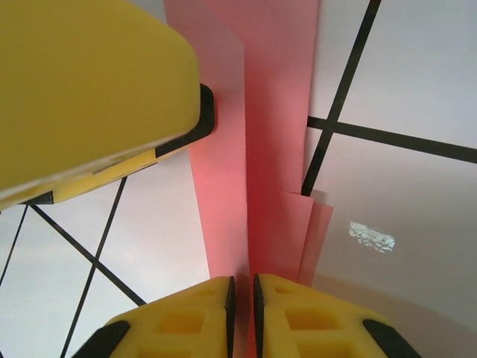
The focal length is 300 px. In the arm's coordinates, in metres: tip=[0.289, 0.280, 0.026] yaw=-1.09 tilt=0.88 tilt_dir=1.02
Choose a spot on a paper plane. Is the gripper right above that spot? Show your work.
Paper plane: pixel (276, 112)
Going straight down, the gripper lands at: (247, 290)
Offset right in the picture ≈ 0.010 m
Offset up in the picture ≈ 0.063 m
Picture right, in the arm's axes = (cos(yaw), sin(yaw)) = (cos(-1.09), sin(-1.09)) = (0.462, -0.887)
Picture up, in the arm's axes = (-sin(yaw), cos(yaw)) = (0.887, 0.462)
Move = offset right · picture right + offset up · picture up = 0.010 · (0.462, -0.887) + 0.063 · (0.887, 0.462) = (0.061, 0.020) m
Goal = tip + move = (0.289, 0.280) + (0.061, 0.020) = (0.350, 0.300) m
Distance to move = √(0.061² + 0.020²) = 0.064 m
Lined up (within 0.02 m)? 0.064 ≥ 0.02, so no
